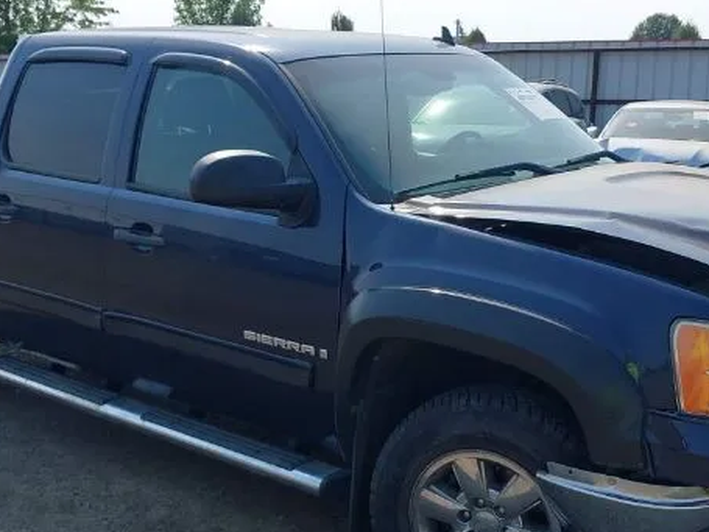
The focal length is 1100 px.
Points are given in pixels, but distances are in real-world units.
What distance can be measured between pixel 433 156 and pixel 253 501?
1.67 m

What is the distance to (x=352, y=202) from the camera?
3.81 meters

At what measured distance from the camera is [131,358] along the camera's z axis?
4.69 m

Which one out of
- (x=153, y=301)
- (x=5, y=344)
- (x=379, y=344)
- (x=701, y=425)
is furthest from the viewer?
(x=5, y=344)

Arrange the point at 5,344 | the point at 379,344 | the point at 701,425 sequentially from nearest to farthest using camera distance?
the point at 701,425 → the point at 379,344 → the point at 5,344

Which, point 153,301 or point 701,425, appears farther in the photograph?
point 153,301

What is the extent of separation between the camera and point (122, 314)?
4.61 meters

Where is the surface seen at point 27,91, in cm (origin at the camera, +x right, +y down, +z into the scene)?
(-152, -81, 518)

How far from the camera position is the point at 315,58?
4.32 meters

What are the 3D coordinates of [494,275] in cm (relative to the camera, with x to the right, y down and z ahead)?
(43, 3, 338)

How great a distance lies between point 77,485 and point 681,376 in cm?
282

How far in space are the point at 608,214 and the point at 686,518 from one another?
3.15 ft

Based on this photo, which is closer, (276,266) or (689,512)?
(689,512)

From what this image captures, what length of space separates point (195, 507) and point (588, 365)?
82.0 inches

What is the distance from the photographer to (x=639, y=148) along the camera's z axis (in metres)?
11.6

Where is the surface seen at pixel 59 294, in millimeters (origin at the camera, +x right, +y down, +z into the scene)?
(-1300, 125, 4878)

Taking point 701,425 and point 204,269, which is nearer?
point 701,425

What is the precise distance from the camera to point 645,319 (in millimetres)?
3118

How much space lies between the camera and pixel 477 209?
3.57 metres

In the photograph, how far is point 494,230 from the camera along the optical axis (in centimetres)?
348

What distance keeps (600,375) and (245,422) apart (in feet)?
5.67

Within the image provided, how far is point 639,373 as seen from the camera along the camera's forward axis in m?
3.12

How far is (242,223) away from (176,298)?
48 cm
